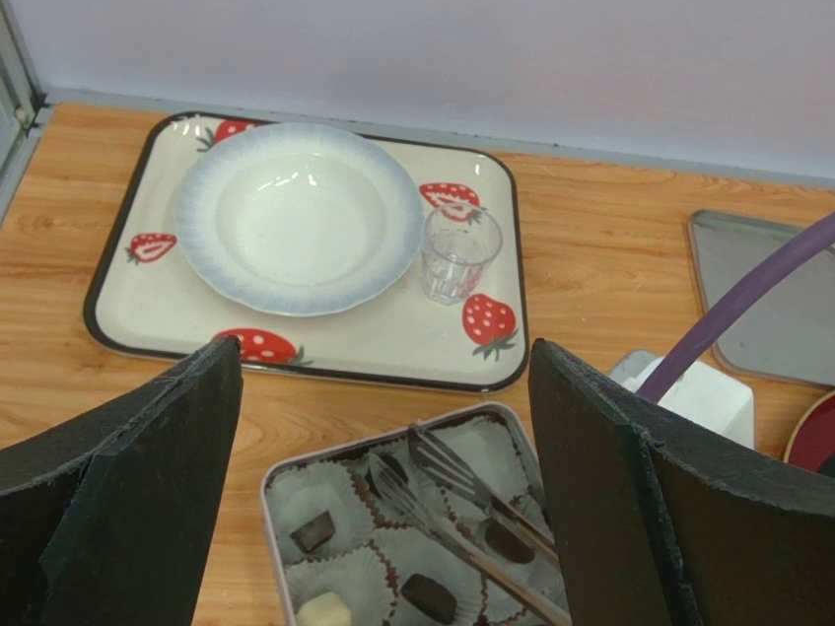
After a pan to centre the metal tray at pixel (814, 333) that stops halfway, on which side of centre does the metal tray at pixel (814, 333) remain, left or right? right
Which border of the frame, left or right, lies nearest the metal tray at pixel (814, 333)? right
